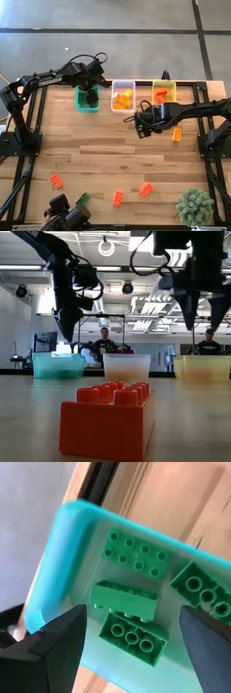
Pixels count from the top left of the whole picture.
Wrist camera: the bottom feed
For the fingertips to be even with the teal bin at pixel <59, 558>, the arm must advance 94 mm.
In the plane at right angles to the fingers, the tool must move to align with the teal bin at pixel <59, 558> by 66 mm to the left and 7 mm up.
